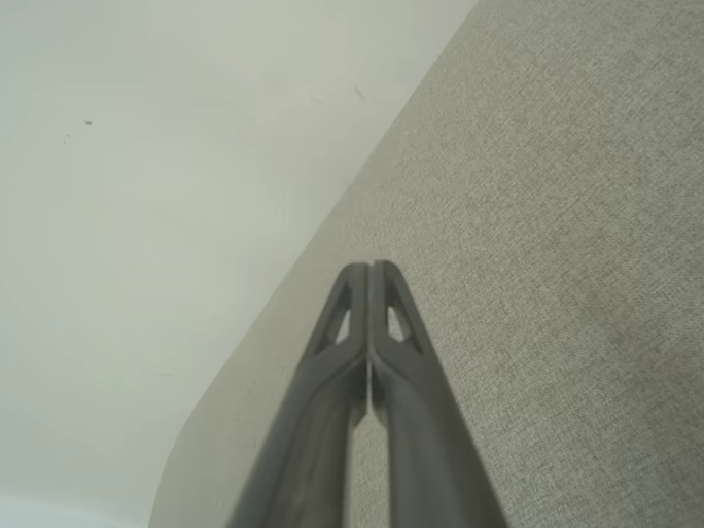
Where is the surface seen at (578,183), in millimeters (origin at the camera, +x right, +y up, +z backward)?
(99, 35, -214)

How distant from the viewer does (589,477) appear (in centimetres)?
16.1

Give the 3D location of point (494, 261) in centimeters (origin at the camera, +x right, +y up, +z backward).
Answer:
(7.0, 0.1, -24.3)

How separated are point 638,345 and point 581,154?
0.10 meters

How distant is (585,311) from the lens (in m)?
0.19

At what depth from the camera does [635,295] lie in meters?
0.17

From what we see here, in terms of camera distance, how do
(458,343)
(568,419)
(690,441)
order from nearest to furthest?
(690,441), (568,419), (458,343)

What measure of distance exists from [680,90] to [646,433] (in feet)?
0.43

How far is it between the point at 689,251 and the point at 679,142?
1.81 inches

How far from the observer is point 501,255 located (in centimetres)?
24.1

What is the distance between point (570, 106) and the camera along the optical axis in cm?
23.5

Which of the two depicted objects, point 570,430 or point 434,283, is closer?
point 570,430

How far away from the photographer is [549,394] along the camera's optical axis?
0.611 feet

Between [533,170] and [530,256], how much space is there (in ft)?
0.16

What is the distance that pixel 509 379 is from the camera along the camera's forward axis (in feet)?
0.67

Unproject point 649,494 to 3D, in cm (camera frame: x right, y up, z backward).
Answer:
(8.9, -6.9, -14.3)

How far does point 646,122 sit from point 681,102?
0.047ft

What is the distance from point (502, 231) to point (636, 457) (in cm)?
12.4

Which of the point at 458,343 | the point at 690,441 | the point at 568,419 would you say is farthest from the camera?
the point at 458,343

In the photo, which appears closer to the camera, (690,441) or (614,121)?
(690,441)

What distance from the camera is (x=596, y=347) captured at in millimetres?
176

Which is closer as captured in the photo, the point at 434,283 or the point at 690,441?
the point at 690,441

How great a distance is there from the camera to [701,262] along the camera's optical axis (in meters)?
0.15
